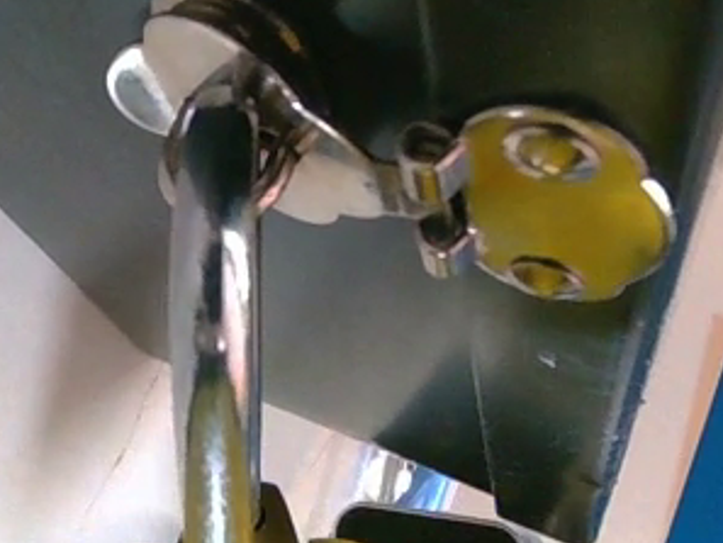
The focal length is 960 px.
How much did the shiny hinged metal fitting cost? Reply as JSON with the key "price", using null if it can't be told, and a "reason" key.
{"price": null, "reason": "The photo doesn't show what the fitting cost."}

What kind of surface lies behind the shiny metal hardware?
A dark, smooth panel

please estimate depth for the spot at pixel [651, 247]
Approx. 72 mm.

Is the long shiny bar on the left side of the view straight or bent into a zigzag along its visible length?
Mostly straight

